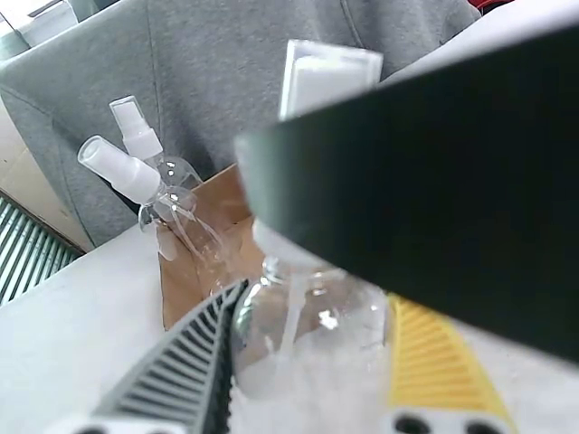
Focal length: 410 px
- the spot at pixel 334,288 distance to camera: 9.5 cm.
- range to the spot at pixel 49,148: 45.0 cm.
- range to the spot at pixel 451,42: 45.2 cm.
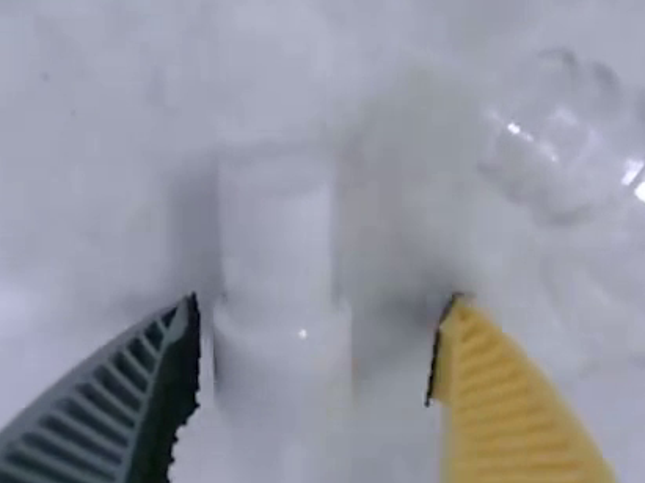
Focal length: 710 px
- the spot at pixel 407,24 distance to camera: 10.8 cm.
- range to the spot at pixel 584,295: 13.7 cm.
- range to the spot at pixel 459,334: 11.5 cm.
